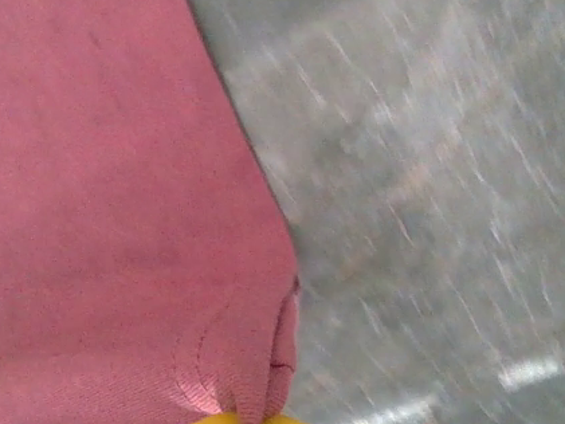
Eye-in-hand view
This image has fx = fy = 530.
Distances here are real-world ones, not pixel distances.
Q1. Compute the norm of the vector from the point at (81, 332) to the point at (200, 65).
A1. 111 mm.

Q2. the depth at the point at (387, 222)?
A2. 186 mm.

Q3. Straight-line distance, the point at (387, 222) to the point at (534, 8)?
A3. 81 mm.

Q4. Guess how far the point at (506, 185) is from the lens.
A4. 180 mm.

Q5. Less than 90 mm between the lens and the point at (89, 117)?
A5. Nope.

